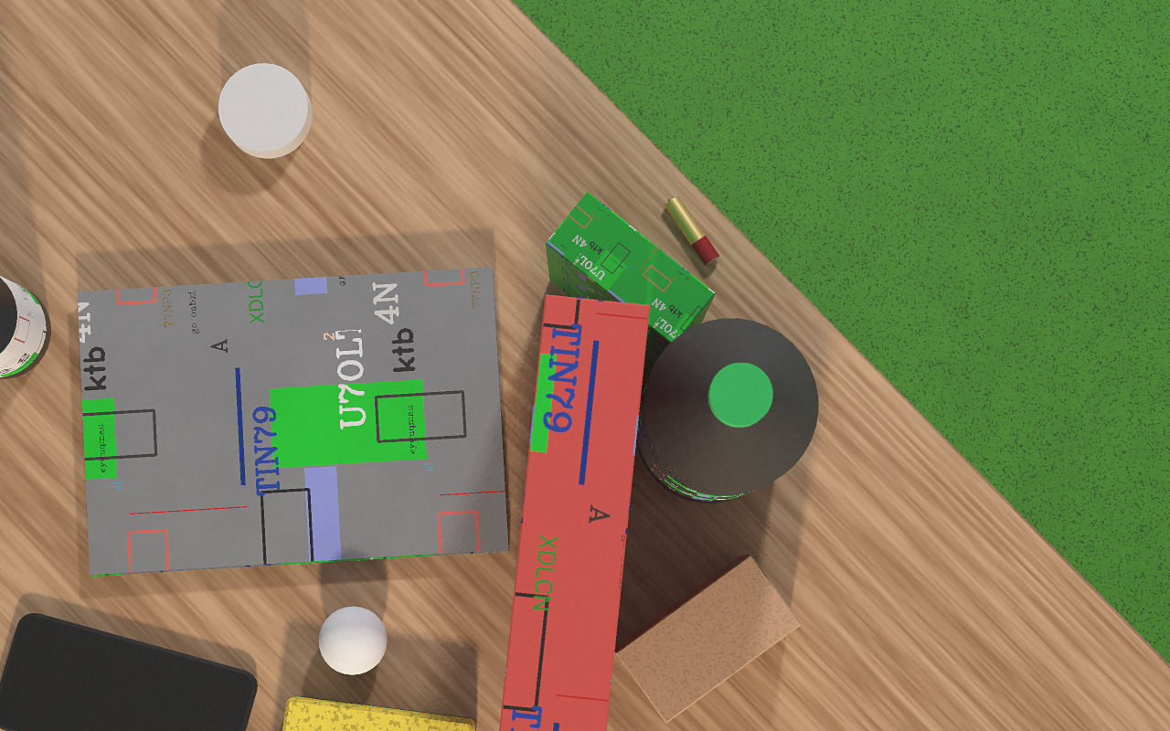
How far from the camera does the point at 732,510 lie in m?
1.503

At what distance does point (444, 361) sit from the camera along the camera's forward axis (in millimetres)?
1497

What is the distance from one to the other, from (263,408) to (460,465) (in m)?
0.121

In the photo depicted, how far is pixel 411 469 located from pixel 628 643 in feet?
0.590

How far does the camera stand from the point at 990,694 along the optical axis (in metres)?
1.494

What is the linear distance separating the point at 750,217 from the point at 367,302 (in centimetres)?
86.4

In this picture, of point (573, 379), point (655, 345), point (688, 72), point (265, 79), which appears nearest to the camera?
point (573, 379)

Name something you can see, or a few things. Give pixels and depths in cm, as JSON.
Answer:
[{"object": "box", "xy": [624, 271], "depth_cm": 134.1}]

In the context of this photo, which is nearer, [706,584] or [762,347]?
[762,347]

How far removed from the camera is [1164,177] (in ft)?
7.591

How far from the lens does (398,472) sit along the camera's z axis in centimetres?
149.2

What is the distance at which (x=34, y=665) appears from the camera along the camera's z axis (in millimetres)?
1487

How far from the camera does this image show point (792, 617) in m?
1.405

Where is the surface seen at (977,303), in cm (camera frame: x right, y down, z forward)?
(35.8, -5.6, 230.4)

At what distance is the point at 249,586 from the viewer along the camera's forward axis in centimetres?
149.9

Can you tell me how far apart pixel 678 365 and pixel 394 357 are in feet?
0.950

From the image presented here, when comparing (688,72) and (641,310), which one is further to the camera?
(688,72)

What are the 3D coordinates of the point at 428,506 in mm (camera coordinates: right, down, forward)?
(-93, 83, 1490)
